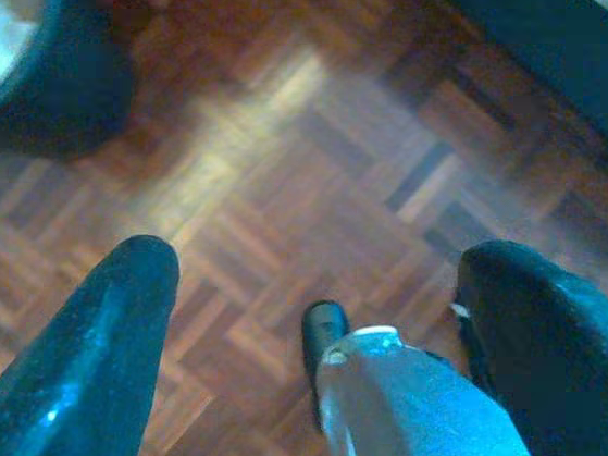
Report the depth value at the brown parquet floor at (299, 137).
Answer: 638 mm.
From the camera, how far is the spot at pixel (28, 306)?
Answer: 639 mm.
Let me know the depth of the spot at pixel (154, 371).
Answer: 84 mm.
Give me the range from the camera to the spot at pixel (90, 219).
Answer: 636 mm.
